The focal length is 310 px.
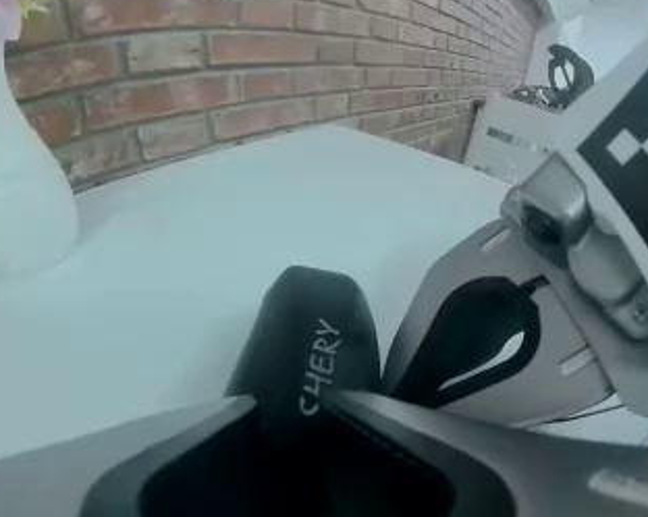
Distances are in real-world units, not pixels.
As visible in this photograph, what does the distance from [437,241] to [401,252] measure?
5.0cm

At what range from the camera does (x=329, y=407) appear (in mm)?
99

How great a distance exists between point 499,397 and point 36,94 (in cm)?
48.3

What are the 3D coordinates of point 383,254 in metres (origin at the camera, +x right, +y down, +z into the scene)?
(0.056, -0.004, 0.297)

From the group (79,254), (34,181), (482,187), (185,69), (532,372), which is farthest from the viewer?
(482,187)

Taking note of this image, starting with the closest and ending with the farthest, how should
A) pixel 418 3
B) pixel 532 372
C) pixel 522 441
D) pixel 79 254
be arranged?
pixel 522 441, pixel 532 372, pixel 79 254, pixel 418 3

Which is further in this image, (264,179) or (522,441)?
(264,179)

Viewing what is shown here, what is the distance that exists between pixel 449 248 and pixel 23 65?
510 millimetres

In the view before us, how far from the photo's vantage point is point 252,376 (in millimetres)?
129

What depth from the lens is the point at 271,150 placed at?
48.9 centimetres

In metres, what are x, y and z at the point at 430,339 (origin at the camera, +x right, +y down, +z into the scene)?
(0.053, 0.040, 0.152)

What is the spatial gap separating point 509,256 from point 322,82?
1.916ft

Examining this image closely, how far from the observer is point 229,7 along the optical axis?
14.55 inches

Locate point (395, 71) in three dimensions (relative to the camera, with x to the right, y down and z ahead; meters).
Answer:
(0.202, -0.496, 0.760)

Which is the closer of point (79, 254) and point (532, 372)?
point (532, 372)

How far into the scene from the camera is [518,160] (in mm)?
1032

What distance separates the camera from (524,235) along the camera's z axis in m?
0.125

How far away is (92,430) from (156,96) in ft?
1.332

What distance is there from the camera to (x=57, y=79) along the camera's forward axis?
9.96 inches

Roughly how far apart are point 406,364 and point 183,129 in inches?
17.16

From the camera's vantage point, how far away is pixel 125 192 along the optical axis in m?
0.341

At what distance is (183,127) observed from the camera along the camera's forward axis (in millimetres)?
413

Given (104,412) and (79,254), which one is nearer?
(104,412)
